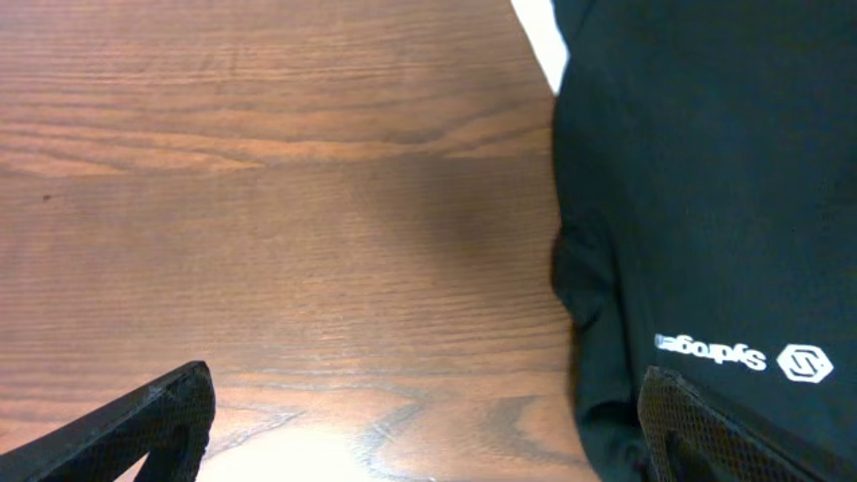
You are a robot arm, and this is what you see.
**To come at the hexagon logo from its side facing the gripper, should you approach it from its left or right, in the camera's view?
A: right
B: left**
B

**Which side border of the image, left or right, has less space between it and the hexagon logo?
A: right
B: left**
A

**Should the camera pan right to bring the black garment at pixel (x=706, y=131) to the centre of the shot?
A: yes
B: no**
A

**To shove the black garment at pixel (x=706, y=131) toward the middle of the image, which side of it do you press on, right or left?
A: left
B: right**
B

